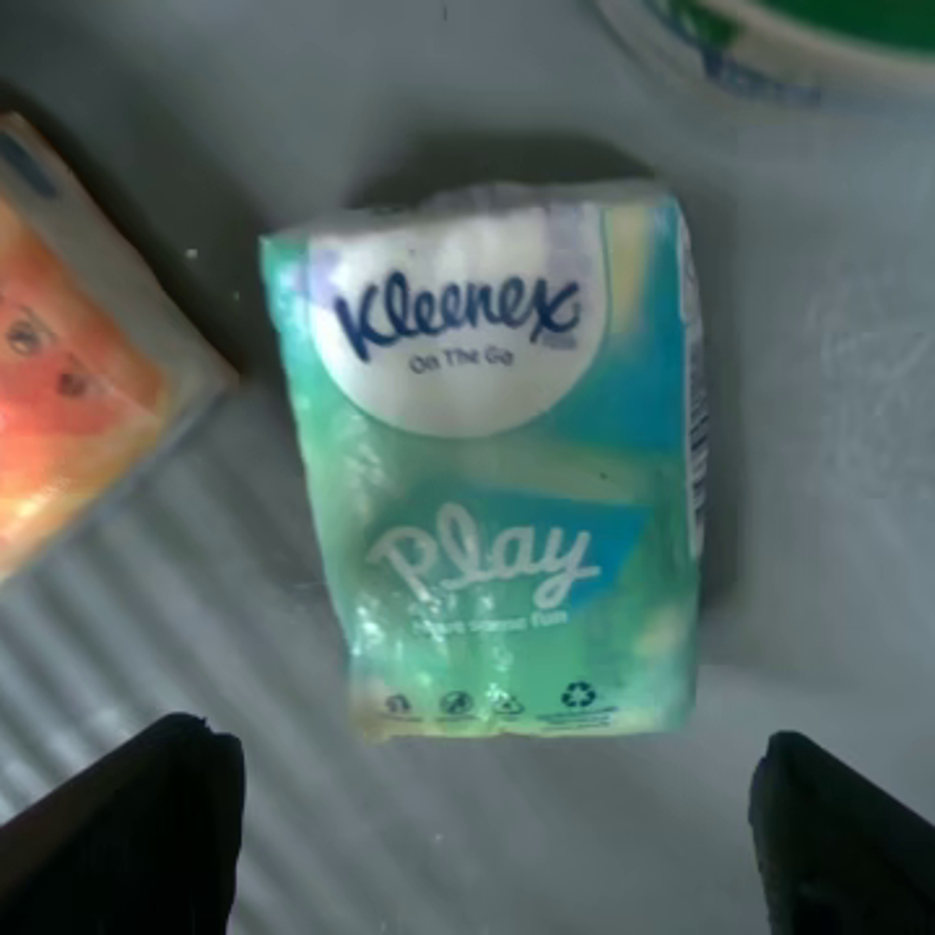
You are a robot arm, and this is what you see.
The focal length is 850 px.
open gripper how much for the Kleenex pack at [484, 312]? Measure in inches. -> 2 inches.
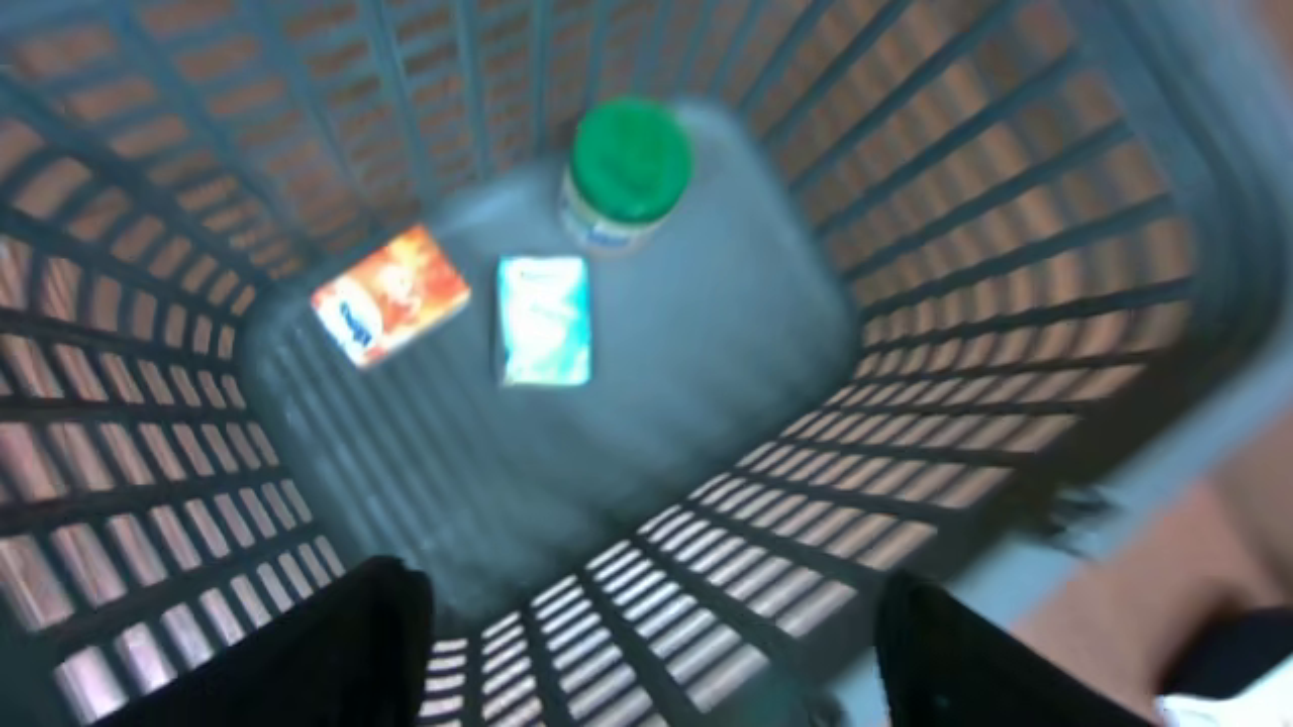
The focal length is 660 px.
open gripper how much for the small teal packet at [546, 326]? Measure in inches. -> 2 inches.
